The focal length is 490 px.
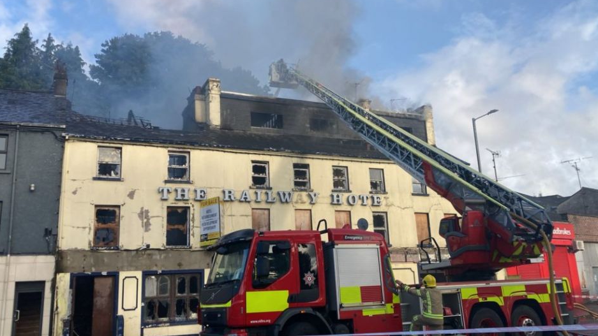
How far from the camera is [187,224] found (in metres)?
20.7

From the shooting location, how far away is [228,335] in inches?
357

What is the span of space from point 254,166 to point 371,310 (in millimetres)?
13233

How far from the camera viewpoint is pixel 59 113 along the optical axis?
67.2ft

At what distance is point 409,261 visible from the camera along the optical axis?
24.3m

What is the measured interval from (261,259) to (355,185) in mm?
15256

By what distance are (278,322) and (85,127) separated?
14982mm

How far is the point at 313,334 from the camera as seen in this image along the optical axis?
9701mm

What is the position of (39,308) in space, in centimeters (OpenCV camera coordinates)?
(-956, 517, 1800)

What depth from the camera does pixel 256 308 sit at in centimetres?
929

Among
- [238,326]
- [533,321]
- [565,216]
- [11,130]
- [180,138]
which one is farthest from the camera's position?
[565,216]

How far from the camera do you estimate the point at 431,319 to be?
9.79 metres

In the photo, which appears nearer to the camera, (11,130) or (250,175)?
(11,130)

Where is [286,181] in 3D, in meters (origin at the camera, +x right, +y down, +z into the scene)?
(-0.57, 0.63, 22.99)

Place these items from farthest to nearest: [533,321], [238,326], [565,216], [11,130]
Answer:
[565,216] > [11,130] > [533,321] > [238,326]

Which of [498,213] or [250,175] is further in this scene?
[250,175]

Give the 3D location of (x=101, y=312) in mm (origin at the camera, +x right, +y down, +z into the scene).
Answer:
(-7512, 5500, 18557)

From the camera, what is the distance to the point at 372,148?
27193 mm

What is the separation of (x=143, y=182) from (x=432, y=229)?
14554 millimetres

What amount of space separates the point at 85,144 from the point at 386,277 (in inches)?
561

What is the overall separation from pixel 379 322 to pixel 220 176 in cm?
1274

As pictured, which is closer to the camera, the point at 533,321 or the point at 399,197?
the point at 533,321

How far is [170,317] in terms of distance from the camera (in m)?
19.5
